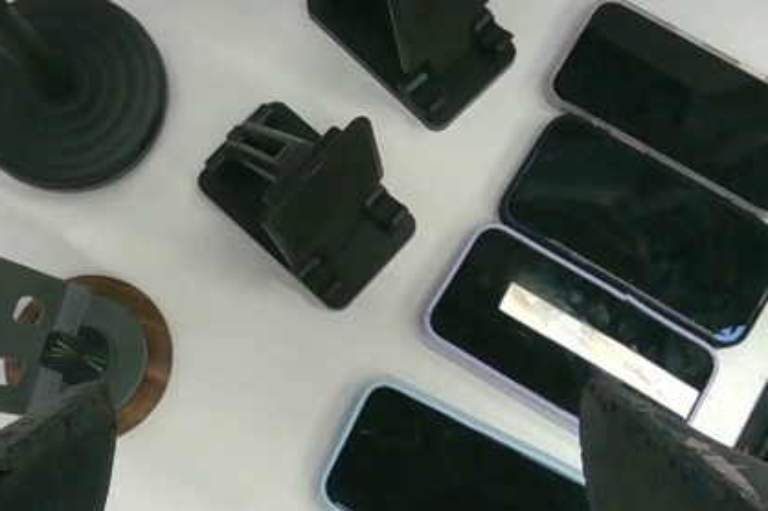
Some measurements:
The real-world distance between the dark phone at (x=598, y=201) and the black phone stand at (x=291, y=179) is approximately 183 mm.
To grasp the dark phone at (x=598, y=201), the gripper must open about 71 mm.
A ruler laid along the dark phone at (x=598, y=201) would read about 150 mm.
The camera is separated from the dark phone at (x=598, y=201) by 441 mm.
